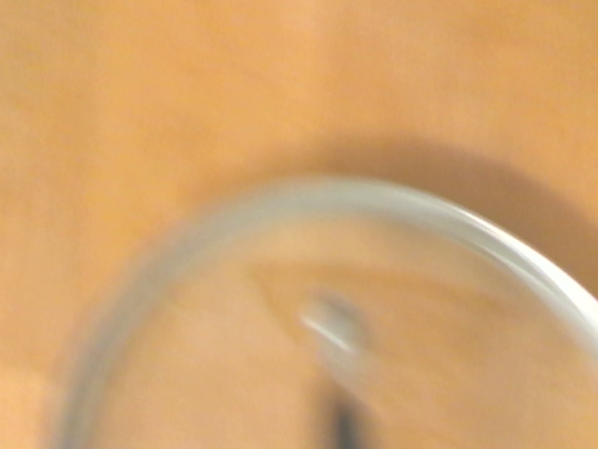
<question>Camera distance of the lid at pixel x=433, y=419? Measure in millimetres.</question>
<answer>264 millimetres</answer>
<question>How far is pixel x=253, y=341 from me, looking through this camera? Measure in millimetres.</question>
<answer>269 millimetres</answer>
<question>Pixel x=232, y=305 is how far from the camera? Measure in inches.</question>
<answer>10.6 inches</answer>
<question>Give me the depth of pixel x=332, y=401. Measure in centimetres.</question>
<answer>26.6 centimetres</answer>
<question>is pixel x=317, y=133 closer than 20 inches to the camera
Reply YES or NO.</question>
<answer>YES</answer>
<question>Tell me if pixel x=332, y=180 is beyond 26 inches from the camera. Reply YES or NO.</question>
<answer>NO</answer>
